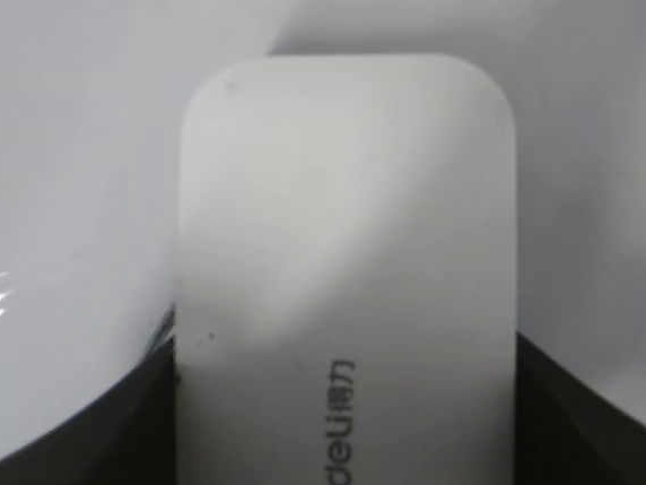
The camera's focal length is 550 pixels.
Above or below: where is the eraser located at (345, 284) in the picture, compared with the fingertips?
Above
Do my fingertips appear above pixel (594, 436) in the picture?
Yes
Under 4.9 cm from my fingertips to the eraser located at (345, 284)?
Yes
